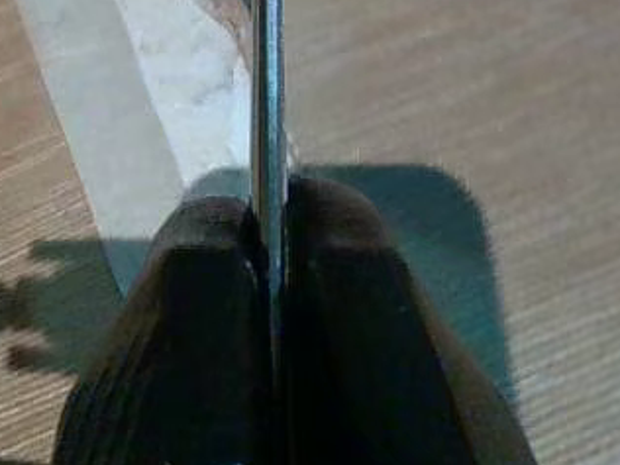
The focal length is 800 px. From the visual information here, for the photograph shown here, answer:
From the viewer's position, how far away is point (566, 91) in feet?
0.459

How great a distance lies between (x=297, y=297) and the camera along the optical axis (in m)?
0.079

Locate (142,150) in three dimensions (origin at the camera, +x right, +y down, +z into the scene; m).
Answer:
(-0.031, -0.015, 0.143)

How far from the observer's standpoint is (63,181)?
0.141 m

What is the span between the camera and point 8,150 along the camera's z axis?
14.6 centimetres

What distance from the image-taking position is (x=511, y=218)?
0.420 ft

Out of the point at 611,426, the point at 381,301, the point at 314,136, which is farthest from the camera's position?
the point at 314,136

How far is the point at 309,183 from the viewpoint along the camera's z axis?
0.105 m

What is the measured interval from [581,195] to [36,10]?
11.9 cm

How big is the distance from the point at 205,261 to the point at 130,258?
58mm

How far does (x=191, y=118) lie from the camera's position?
14.7 centimetres

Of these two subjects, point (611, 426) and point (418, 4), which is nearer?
point (611, 426)

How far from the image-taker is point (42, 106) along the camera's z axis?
15.2 centimetres

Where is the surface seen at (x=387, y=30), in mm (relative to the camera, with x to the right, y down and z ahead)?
(15, -39, 153)

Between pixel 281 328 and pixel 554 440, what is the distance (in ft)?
0.154

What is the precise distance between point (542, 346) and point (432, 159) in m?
0.035

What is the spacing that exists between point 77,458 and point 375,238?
37mm

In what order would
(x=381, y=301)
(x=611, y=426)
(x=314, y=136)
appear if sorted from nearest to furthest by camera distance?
1. (x=381, y=301)
2. (x=611, y=426)
3. (x=314, y=136)

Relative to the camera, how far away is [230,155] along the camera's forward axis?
0.462ft

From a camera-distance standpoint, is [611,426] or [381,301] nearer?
[381,301]

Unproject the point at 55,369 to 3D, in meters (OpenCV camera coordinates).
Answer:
(-0.039, 0.021, 0.121)
